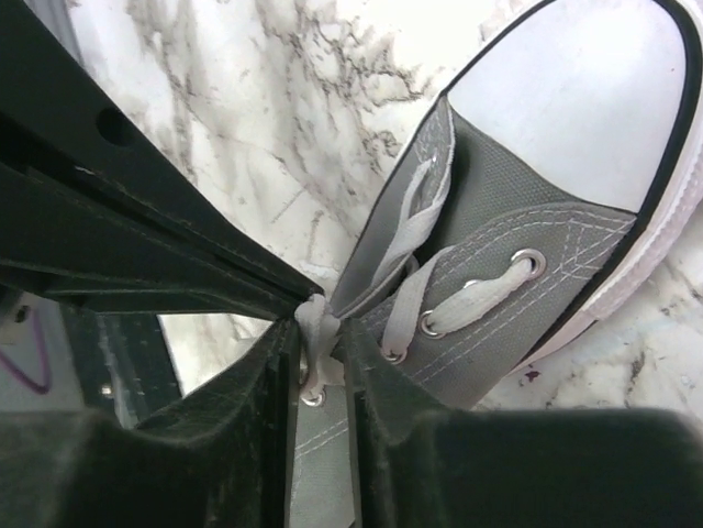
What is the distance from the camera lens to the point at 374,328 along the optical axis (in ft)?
0.486

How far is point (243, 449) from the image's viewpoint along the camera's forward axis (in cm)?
6.0

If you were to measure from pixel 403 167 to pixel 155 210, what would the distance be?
0.299 feet

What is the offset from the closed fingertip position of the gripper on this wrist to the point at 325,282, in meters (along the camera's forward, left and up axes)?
(0.084, 0.003, 0.011)

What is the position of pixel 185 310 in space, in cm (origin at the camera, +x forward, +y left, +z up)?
(15.4, 5.4, -1.5)

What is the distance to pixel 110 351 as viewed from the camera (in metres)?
0.354

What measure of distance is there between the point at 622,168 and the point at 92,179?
0.129 meters

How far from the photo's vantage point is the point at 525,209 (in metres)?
0.131

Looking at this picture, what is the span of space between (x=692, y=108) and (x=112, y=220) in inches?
5.55

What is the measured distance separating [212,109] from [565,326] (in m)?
0.232

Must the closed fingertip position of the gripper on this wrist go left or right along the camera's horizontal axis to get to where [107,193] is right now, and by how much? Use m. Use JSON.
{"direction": "left", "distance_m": 0.047}

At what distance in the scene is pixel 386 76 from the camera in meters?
0.212

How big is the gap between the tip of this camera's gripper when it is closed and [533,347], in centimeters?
6.7

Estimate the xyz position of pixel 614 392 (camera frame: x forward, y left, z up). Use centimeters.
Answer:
(16.0, -8.8, -4.3)

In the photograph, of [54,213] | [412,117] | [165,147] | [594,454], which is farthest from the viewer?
[165,147]

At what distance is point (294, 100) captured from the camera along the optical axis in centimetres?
24.4

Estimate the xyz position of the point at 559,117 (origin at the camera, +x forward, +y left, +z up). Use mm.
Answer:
(128, -55, 39)

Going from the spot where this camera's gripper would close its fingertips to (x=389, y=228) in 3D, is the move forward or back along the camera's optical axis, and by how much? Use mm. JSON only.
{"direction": "forward", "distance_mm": 23}

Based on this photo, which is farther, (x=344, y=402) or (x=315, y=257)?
(x=315, y=257)

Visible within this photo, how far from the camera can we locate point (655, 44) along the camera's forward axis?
0.117 meters

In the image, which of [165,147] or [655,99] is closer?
[655,99]

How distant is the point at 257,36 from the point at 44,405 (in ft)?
1.267

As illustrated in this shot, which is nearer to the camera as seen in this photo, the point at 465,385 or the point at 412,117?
the point at 465,385

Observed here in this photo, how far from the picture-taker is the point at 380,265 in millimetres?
154

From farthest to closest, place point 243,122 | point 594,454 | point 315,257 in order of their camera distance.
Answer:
point 243,122 > point 315,257 > point 594,454

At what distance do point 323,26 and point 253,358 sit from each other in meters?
0.187

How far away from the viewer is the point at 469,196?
0.470 ft
